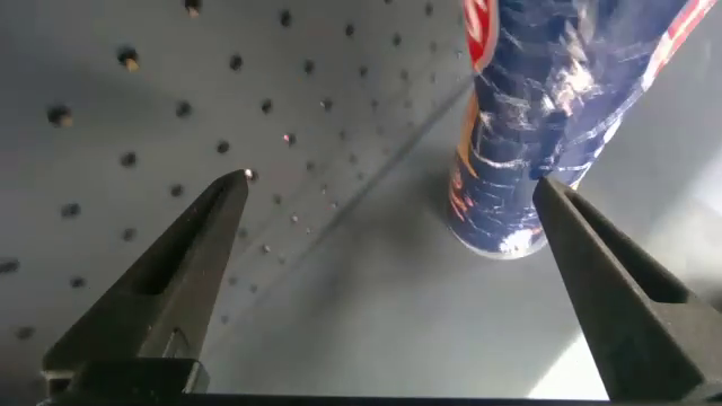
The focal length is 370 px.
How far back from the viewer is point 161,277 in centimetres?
8.5

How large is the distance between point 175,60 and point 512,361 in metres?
0.205

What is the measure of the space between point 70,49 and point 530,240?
0.647 ft

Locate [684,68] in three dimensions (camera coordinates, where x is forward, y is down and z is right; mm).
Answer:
(251, -96, 222)

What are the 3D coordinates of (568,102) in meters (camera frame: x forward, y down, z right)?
(0.108, -0.031, 0.061)

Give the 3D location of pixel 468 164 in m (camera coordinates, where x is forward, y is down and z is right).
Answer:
(0.160, -0.019, 0.047)

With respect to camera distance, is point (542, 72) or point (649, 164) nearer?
point (542, 72)

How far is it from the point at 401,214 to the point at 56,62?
18.9 centimetres

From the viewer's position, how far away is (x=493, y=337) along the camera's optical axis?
7.96 inches

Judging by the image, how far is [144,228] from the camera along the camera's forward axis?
0.471 ft

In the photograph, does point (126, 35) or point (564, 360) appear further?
point (564, 360)

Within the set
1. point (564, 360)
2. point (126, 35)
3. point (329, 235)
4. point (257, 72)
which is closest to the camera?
point (126, 35)

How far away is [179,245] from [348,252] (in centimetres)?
15.5

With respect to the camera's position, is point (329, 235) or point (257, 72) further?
point (329, 235)

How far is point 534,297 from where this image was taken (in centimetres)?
20.7

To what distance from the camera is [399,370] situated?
205 mm

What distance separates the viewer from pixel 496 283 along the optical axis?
0.702 feet

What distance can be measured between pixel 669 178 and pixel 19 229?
1.025 ft

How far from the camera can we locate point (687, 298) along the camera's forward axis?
0.080 meters

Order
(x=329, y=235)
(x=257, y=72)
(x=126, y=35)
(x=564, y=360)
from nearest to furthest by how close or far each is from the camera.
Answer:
(x=126, y=35) < (x=257, y=72) < (x=564, y=360) < (x=329, y=235)

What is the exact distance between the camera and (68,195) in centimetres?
11.4

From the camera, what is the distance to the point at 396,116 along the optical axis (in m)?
0.229
